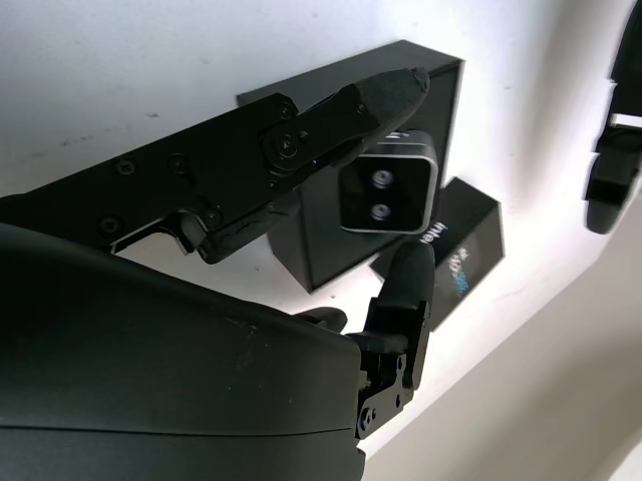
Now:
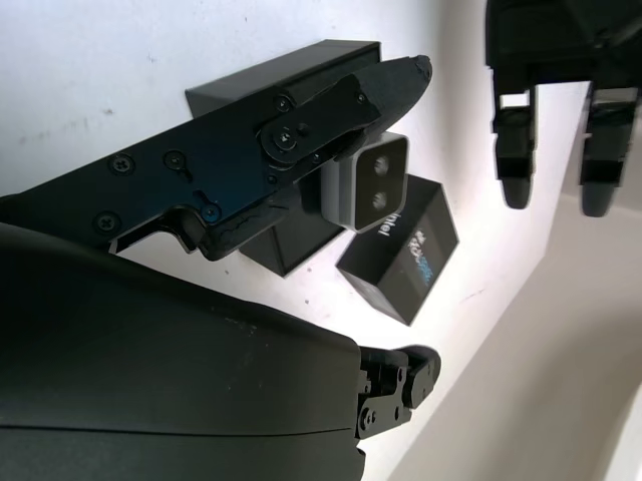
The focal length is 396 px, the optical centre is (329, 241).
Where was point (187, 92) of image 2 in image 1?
[238, 96]
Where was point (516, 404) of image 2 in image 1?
[526, 401]
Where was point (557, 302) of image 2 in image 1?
[597, 309]
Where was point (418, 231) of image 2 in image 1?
[462, 249]
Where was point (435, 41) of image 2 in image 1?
[531, 40]
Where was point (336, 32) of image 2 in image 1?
[415, 31]
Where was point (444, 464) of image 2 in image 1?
[441, 441]
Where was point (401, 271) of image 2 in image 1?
[436, 284]
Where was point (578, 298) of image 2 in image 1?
[621, 310]
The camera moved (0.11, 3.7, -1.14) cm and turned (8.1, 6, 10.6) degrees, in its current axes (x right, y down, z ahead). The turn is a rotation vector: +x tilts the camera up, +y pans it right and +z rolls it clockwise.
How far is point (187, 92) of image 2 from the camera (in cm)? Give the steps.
In image 1: (238, 96)
Lens distortion: small
Corrected for the turn = (238, 96) rotated by (-8.1, -6, -10.6) degrees = (177, 175)
Shift in y = 175 - 92 = 83 px
Pixels from centre = 175 - 241 = -66 px
Depth = (focal length * move down - pixels from centre * move ahead) / shift = (396 * 3.7 - (-66) * (-1.14)) / 83 = (1465.2 - 75.24) / 83 = 1389.96 / 83 = 16.7 cm
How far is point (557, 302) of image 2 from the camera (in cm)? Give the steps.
In image 1: (597, 309)
Lens distortion: small
Corrected for the turn = (597, 309) rotated by (-8.1, -6, -10.6) degrees = (559, 316)
Shift in y = 316 - 302 = 14 px
Pixels from centre = 316 - 241 = 75 px
Depth = (focal length * move down - pixels from centre * move ahead) / shift = (396 * 3.7 - 75 * (-1.14)) / 14 = (1465.2 - (-85.5)) / 14 = 1550.7 / 14 = 110.8 cm
